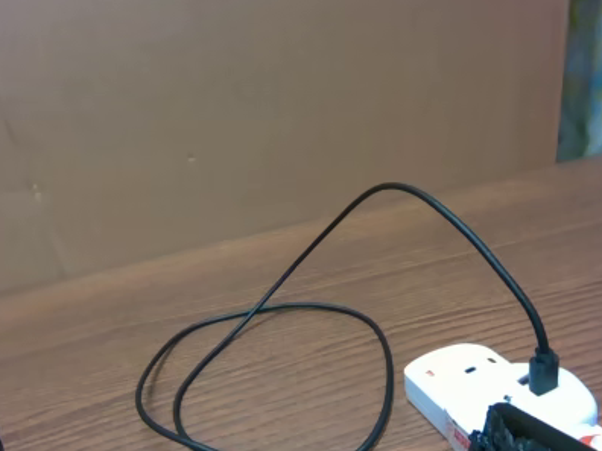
Distance from the claw tips to the strip seen at x=476, y=387 is estimated at 10.2 inches.
